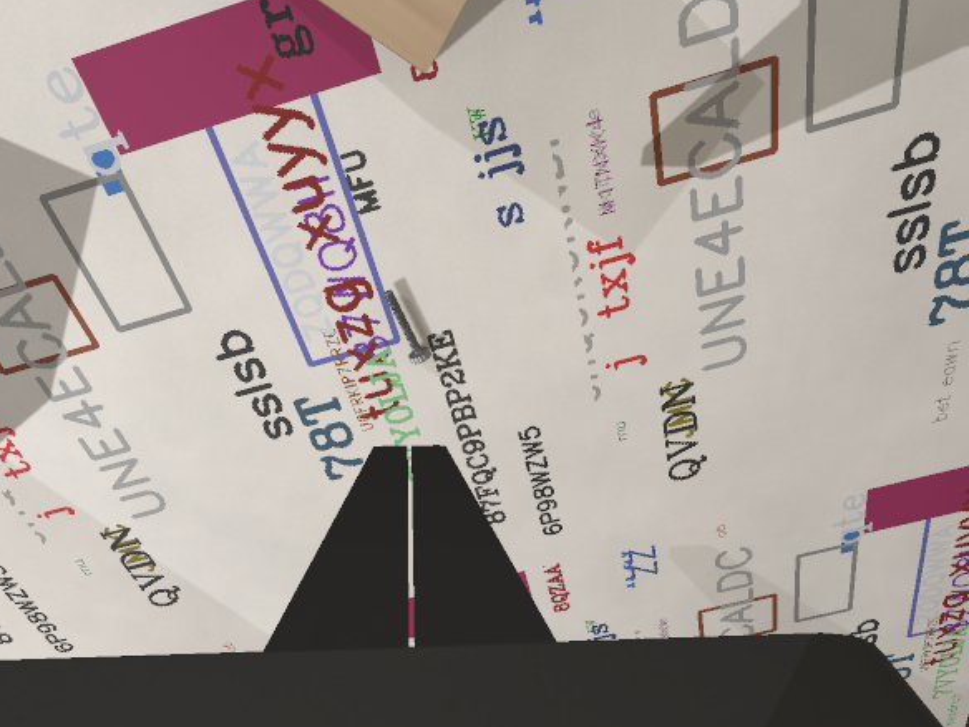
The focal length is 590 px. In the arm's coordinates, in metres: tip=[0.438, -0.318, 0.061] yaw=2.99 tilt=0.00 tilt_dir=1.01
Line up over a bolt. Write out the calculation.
Bolt: at (418, 351)
Going straight down, the gripper lands at: (408, 330)
Gap right in the picture: about 0.003 m
Gap up in the picture: about -0.008 m
Picture right, in the arm's axes = (cos(yaw), sin(yaw)) = (cos(2.99), sin(2.99)) = (-0.989, 0.151)
Picture up, in the arm's axes = (-sin(yaw), cos(yaw)) = (-0.151, -0.989)
Move = gap right * picture right + gap up * picture up = 0.003 * (-0.989, 0.151) + (-0.008) * (-0.151, -0.989) = (-0.002, 0.008) m
Target = tip + move = (0.438, -0.318) + (-0.002, 0.008) = (0.436, -0.310) m
Distance to move = sqrt((-0.002)^2 + 0.008^2) = 0.008 m
Lined up before the move (within 0.02 m)? 0.008 < 0.02, so yes
